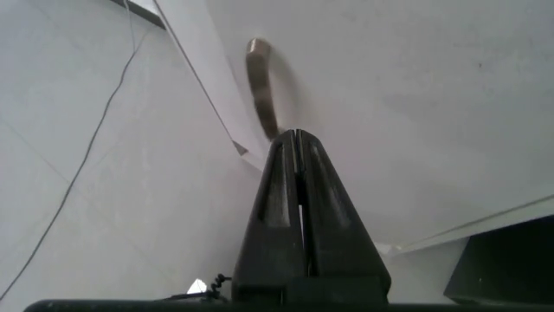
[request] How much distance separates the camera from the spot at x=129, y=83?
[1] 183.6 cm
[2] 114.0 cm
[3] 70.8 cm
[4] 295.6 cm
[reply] [2] 114.0 cm
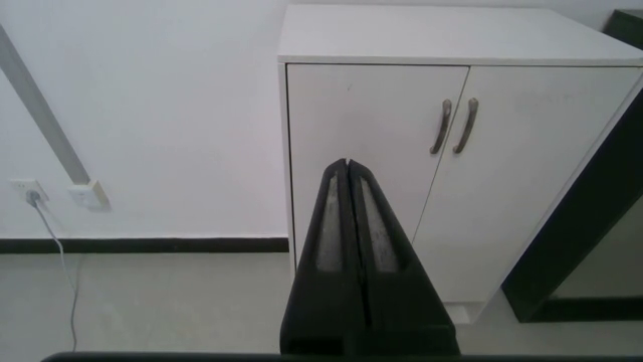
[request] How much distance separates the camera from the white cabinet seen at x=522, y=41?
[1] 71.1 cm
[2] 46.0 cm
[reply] [2] 46.0 cm
